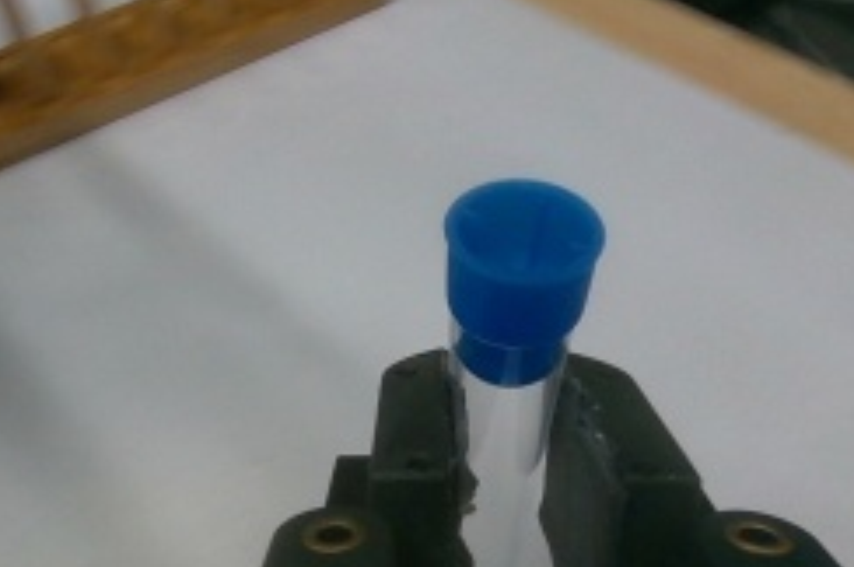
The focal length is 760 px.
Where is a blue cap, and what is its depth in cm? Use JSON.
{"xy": [523, 229], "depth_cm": 6.7}
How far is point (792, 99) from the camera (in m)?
0.409
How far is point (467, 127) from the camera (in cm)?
35.8
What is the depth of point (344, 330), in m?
0.282
